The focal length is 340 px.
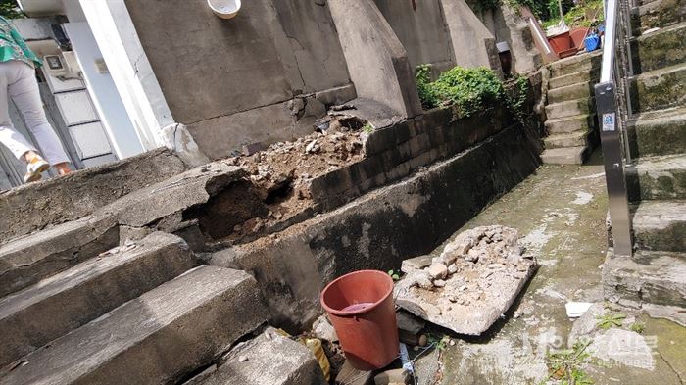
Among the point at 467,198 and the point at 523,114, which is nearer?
the point at 467,198

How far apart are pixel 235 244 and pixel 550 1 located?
13.7 metres

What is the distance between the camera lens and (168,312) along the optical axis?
1.77 m

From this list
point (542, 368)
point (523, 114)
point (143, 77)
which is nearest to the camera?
point (542, 368)

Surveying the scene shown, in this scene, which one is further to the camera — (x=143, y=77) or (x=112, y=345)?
(x=143, y=77)

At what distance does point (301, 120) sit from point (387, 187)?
148 centimetres

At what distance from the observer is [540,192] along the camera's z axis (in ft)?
16.4

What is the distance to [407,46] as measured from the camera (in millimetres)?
6211

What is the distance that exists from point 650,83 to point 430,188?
2.26m

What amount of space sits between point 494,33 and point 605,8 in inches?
286

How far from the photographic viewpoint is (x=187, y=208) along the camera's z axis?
104 inches

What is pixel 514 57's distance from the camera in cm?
839

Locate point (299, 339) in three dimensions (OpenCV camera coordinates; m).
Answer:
(-0.36, 1.23, 2.80)

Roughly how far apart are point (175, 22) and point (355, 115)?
2215mm

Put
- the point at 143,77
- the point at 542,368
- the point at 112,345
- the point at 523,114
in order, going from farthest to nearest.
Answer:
the point at 523,114, the point at 143,77, the point at 542,368, the point at 112,345

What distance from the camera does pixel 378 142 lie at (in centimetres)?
393

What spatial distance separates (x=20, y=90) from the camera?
3240 millimetres

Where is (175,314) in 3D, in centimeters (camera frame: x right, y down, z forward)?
(-85, 63, 172)

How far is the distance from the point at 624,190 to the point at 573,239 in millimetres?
1581

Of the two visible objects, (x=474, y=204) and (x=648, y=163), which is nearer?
(x=648, y=163)

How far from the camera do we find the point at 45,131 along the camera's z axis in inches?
130

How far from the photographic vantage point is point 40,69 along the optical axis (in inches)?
254

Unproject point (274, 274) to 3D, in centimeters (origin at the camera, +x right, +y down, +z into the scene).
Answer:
(-58, 70, 287)
